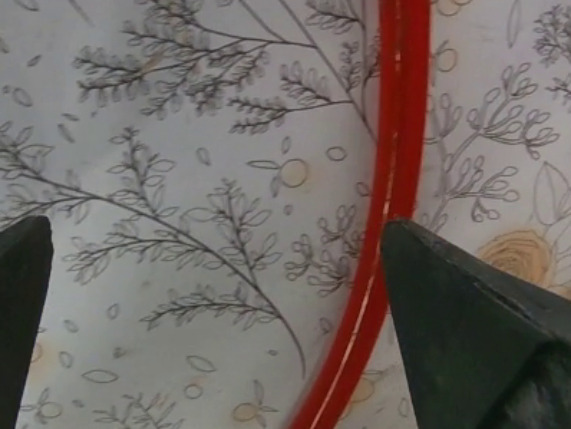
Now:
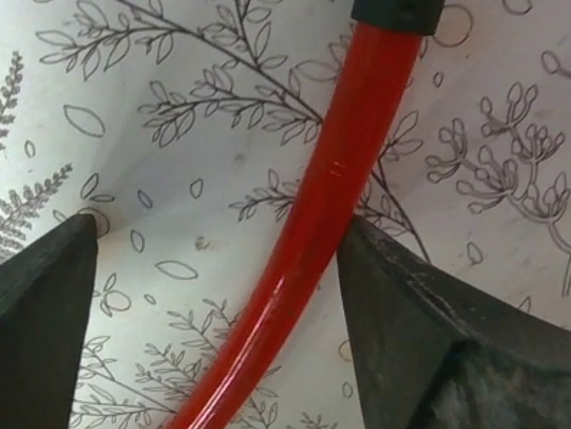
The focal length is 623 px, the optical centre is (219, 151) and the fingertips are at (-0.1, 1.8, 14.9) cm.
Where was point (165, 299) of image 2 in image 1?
[91, 401]
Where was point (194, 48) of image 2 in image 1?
[105, 209]
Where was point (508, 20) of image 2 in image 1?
[332, 165]
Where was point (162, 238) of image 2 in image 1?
[87, 354]
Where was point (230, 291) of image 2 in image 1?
[144, 385]
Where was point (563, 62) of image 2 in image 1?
[370, 187]
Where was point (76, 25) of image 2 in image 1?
[9, 202]
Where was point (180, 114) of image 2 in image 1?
[96, 258]
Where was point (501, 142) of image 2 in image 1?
[335, 246]
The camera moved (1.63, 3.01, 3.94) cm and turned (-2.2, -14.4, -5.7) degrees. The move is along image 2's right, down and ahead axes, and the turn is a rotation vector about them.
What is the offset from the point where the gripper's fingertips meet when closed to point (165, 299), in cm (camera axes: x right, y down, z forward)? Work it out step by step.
Same point in image 1: (91, 401)
Lens distortion: small
With the camera's turn undone = (91, 401) rotated by (2.2, 14.4, 5.7) degrees = (228, 362)
Shift in x = 228 - 165 = 63 px
Pixels from centre = 228 - 219 = 9 px
Depth = (focal length * move right - pixels from centre * move ahead) / shift = (623 * 1.63 - 9 * 3.94) / 63 = (1015.49 - 35.46) / 63 = 980.03 / 63 = 15.6 cm
Right of the camera = (x - centre x) * depth / focal length = (165 - 219) * 15.6 / 623 = -1.4 cm
Down from the camera = (y - centre y) * depth / focal length = (299 - 151) * 15.6 / 623 = 3.7 cm
Offset = (right, down, depth) - fingertips = (-1.4, 3.7, 15.6) - (-0.1, 1.8, 14.9) = (-1.3, 1.9, 0.7) cm
Is that point where the fingertips would close? maybe
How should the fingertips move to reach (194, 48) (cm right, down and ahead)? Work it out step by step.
Same point in image 1: (105, 209)
Lens distortion: small
With the camera's turn undone = (105, 209) rotated by (2.2, 14.4, 5.7) degrees = (259, 181)
Shift in y = 181 - 48 = 133 px
Pixels from centre = 181 - 151 = 30 px
Depth = (focal length * move down - pixels from centre * move ahead) / shift = (623 * 3.01 - 30 * 3.94) / 133 = (1875.23 - 118.2) / 133 = 1757.03 / 133 = 13.2 cm
Right of the camera = (x - centre x) * depth / focal length = (194 - 219) * 13.2 / 623 = -0.5 cm
Down from the camera = (y - centre y) * depth / focal length = (48 - 151) * 13.2 / 623 = -2.2 cm
Offset = (right, down, depth) - fingertips = (-0.5, -2.2, 13.2) - (-0.1, 1.8, 14.9) = (-0.4, -4.0, -1.7) cm
Is that point where the fingertips would close? no
